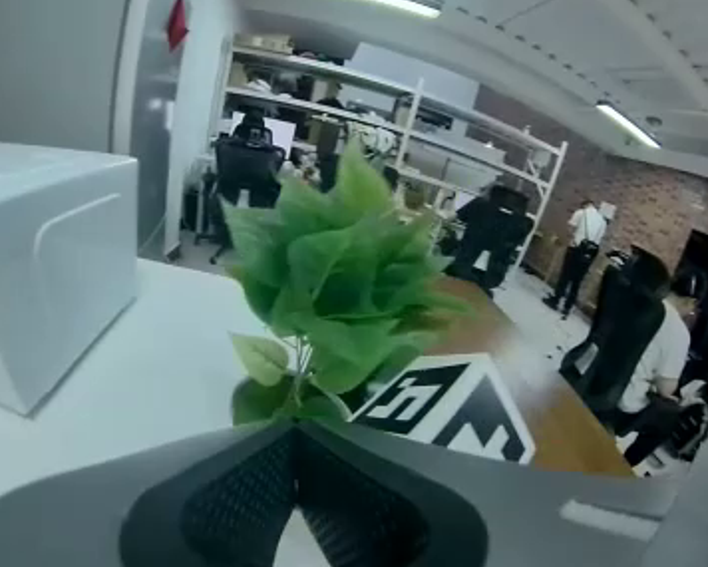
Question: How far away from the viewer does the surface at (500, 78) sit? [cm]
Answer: 329.0 centimetres, roughly.

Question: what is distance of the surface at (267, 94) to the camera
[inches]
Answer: The surface at (267, 94) sits about 106.1 inches away.

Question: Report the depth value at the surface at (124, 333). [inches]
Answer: Roughly 14.8 inches.

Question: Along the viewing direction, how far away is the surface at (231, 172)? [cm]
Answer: 195.4 centimetres, roughly.

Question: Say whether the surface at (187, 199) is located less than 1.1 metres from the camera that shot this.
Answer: No.

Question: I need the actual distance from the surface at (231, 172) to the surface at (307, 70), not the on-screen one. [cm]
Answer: Just about 175.1 centimetres.

